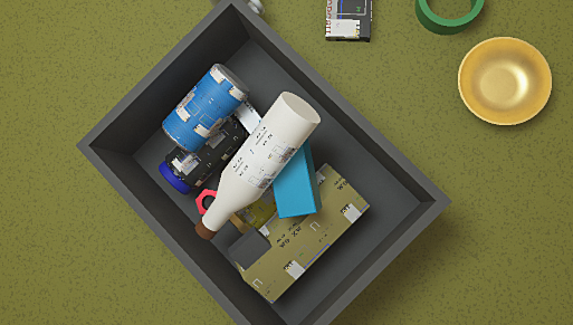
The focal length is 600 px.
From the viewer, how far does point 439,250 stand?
919 mm

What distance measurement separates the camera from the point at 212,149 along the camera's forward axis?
0.896 m

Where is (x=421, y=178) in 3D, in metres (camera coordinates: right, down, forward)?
(0.169, 0.019, 0.762)

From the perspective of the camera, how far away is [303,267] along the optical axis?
2.852ft

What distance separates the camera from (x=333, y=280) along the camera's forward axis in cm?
92.8

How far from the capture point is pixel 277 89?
3.147 feet

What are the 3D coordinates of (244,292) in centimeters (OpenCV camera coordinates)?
(-6.1, 18.4, 87.0)

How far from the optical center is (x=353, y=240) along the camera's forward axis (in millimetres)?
929

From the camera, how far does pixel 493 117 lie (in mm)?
906

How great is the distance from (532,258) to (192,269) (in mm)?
496

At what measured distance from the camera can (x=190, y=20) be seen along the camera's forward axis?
3.235 feet

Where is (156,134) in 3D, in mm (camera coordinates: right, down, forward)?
(-211, -45, 974)

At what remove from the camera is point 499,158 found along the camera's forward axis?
92.0 cm
